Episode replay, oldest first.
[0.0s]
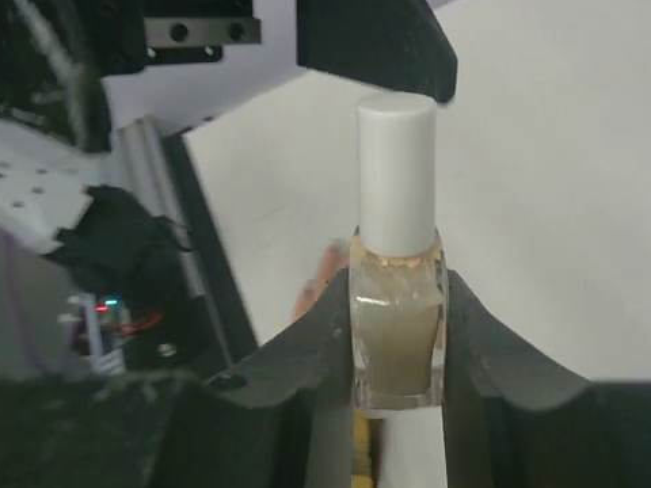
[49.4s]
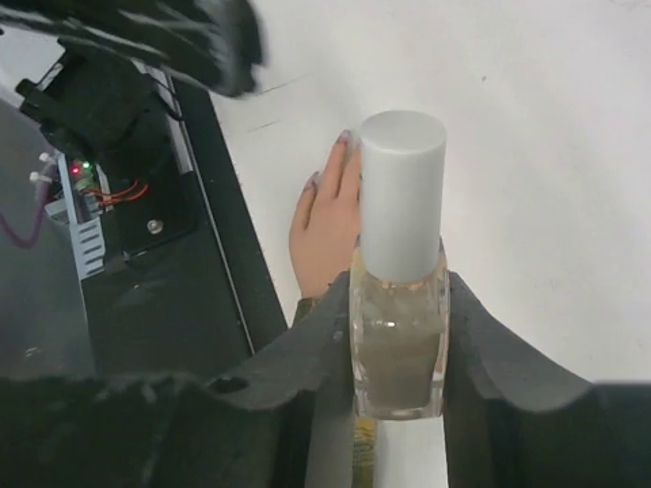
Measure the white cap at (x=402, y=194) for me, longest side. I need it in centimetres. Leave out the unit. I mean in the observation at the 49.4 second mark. 3
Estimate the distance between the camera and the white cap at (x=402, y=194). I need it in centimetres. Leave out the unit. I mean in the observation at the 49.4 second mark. 10
